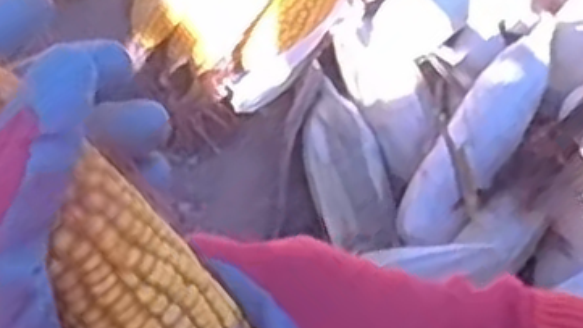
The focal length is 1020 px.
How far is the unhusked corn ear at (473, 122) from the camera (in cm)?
79.6
